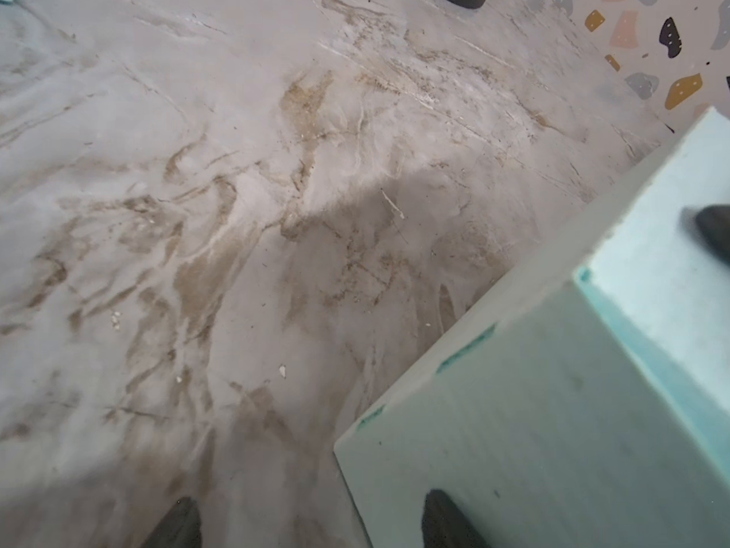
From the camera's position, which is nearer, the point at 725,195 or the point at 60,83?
the point at 725,195

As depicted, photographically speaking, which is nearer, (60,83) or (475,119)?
(60,83)

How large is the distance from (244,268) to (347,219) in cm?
6.2

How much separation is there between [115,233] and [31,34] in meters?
0.097

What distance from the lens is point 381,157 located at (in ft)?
0.752

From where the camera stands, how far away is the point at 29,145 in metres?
0.129

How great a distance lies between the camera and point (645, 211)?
9.0 cm

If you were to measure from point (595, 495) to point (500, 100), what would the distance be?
32.8cm

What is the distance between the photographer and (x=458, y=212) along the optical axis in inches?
9.46

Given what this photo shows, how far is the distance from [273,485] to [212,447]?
0.023m

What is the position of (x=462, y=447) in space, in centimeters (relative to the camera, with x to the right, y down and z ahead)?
(2.1, 3.6, 8.7)

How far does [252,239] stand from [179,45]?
4.32 inches

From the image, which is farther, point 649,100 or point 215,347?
point 649,100

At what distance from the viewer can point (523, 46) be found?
0.431m

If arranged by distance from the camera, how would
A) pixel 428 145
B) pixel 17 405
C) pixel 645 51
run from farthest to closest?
pixel 645 51, pixel 428 145, pixel 17 405

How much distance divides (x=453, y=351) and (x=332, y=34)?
24.5 cm

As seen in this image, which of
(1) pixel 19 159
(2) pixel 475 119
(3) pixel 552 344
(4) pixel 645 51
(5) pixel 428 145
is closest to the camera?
(3) pixel 552 344

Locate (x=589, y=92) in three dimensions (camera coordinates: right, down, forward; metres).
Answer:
(0.231, -0.176, 0.459)

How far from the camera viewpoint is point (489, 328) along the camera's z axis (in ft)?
0.261

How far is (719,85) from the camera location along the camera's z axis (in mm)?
561

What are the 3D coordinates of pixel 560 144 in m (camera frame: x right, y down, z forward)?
(0.160, -0.100, 0.360)

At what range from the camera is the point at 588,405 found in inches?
2.66

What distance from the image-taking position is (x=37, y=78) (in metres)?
0.142
